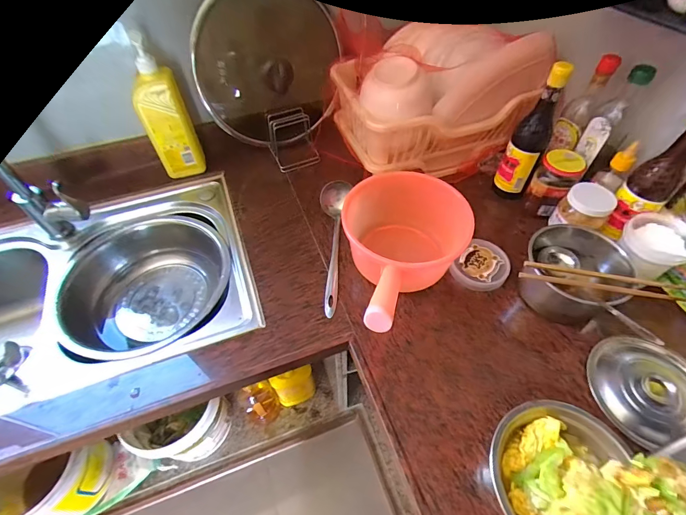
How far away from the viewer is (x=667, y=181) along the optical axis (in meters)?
0.557

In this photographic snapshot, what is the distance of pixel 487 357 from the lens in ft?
1.772

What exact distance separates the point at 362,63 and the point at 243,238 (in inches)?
17.98

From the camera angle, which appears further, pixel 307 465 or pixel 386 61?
pixel 307 465

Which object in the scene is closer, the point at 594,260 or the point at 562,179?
the point at 594,260

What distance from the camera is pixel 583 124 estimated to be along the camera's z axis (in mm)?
660

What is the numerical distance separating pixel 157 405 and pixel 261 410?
579 mm

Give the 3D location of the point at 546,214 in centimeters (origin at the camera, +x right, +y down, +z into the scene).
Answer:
(40.5, -8.5, 70.5)

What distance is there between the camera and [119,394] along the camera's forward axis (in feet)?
1.706

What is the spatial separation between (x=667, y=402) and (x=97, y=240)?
102.7 cm

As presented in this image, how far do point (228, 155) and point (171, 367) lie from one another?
50.1cm

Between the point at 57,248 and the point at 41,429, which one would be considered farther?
the point at 57,248

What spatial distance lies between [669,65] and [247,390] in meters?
1.136

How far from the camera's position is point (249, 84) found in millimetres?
802

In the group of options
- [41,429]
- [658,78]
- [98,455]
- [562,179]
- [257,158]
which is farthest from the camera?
[98,455]

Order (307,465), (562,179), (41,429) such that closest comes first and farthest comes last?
1. (41,429)
2. (562,179)
3. (307,465)

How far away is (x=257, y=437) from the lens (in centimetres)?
115.0

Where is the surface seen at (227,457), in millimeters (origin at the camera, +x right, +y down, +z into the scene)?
(-367, 633, 1123)

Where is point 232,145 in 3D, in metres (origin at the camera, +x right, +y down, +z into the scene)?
(-0.263, -0.264, 0.837)

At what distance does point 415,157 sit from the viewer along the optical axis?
0.748 meters

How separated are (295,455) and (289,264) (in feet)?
2.992

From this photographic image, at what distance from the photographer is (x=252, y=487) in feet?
4.218

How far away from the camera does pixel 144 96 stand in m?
0.622
